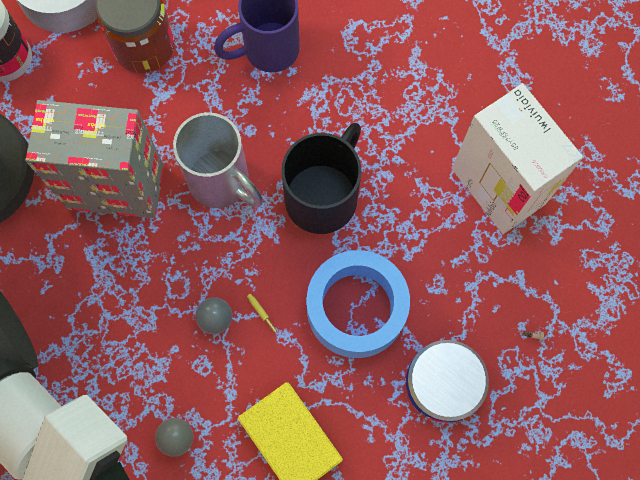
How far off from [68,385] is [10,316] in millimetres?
120

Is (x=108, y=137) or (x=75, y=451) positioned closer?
(x=75, y=451)

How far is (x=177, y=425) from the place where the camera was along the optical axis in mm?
980

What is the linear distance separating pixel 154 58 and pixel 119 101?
6.8 centimetres

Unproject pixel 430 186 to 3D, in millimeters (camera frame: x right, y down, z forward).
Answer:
(126, -61, 1085)

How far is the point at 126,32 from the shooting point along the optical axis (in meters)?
1.021

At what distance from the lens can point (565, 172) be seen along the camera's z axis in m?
0.939

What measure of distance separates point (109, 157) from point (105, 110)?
0.161 feet

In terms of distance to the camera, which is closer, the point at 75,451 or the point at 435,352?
the point at 75,451

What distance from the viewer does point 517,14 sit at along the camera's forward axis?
3.743ft

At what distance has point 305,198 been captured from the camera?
42.37 inches

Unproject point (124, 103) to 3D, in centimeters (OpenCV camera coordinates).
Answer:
(-22.9, -16.0, 110.9)

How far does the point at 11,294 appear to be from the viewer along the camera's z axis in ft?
3.447

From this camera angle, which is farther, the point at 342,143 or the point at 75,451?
the point at 342,143

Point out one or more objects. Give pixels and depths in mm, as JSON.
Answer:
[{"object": "ball", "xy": [174, 437], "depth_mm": 973}, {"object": "mug", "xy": [264, 44], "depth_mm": 1051}]

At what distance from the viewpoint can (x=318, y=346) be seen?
3.403 feet

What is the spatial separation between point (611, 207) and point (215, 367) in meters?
0.481

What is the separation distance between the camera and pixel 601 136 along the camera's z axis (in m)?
1.101
